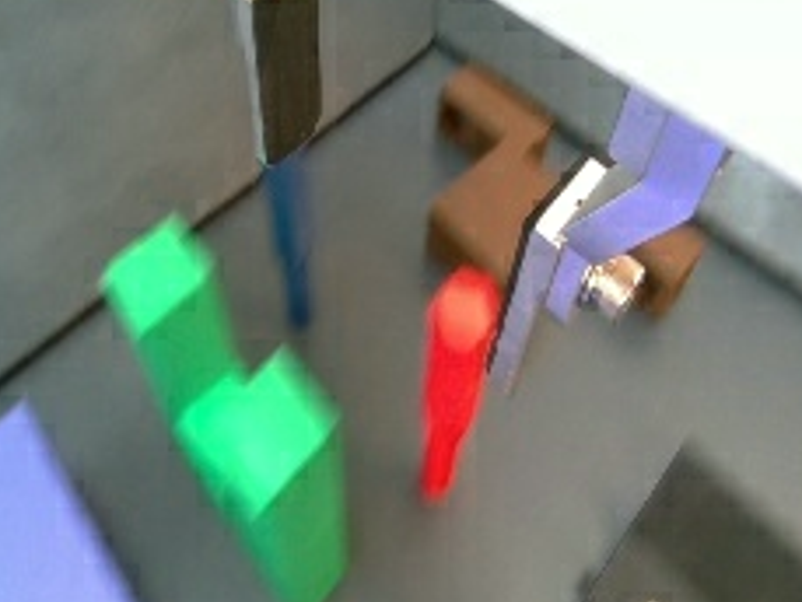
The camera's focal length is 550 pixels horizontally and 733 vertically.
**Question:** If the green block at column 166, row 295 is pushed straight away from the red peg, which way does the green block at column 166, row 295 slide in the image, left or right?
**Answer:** left

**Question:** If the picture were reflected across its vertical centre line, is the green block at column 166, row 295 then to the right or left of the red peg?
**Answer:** right

